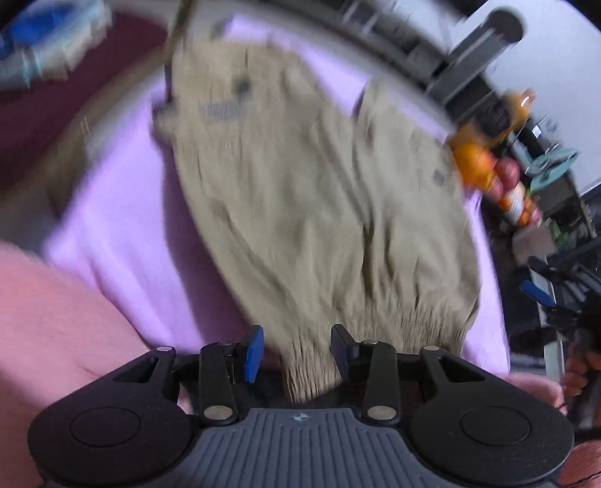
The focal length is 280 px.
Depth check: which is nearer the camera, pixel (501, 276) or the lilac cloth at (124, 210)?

The lilac cloth at (124, 210).

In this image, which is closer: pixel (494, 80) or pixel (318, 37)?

Pixel (318, 37).

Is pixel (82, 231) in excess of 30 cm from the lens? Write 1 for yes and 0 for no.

0

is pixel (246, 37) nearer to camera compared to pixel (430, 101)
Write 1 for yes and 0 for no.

1

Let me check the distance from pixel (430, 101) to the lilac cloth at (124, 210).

260.7 cm.

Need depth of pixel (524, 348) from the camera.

47.2 cm.

